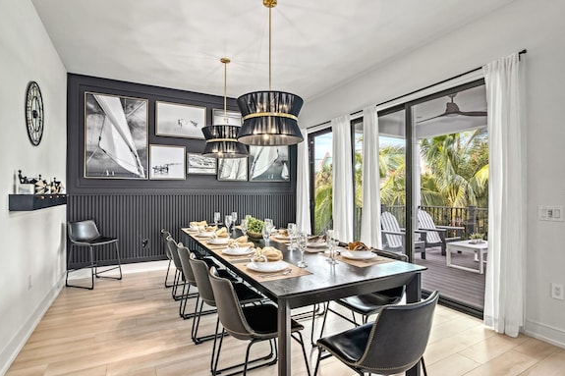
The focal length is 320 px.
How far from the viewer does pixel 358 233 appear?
4850 mm

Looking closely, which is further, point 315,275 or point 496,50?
point 496,50

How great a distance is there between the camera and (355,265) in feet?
6.85

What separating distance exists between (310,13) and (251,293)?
8.53 feet

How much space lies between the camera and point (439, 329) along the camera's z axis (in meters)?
2.78

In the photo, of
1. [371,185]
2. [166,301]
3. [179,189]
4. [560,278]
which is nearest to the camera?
[560,278]

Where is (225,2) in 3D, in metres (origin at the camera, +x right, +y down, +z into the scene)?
(-0.50, -1.65, 2.83)

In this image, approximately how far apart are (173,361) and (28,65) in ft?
9.17

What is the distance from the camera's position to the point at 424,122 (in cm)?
381

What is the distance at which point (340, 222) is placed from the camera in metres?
4.87

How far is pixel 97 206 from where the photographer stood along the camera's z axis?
476 cm

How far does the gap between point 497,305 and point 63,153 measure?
5338 millimetres

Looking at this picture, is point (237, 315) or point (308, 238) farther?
point (308, 238)

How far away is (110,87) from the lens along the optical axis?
4822 mm

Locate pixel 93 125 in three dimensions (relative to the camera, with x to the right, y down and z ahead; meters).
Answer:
(-2.80, -0.93, 4.72)

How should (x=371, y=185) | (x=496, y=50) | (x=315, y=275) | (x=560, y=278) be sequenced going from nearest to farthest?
(x=315, y=275), (x=560, y=278), (x=496, y=50), (x=371, y=185)

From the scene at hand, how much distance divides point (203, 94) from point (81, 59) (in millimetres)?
1870

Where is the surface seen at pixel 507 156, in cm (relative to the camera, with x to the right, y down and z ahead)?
(197, -27, 276)

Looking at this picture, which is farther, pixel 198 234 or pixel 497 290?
pixel 198 234

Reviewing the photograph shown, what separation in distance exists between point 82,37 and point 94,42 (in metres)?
0.13

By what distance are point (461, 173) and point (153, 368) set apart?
3.42 meters

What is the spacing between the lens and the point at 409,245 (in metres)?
3.86

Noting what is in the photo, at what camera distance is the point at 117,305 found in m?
3.40
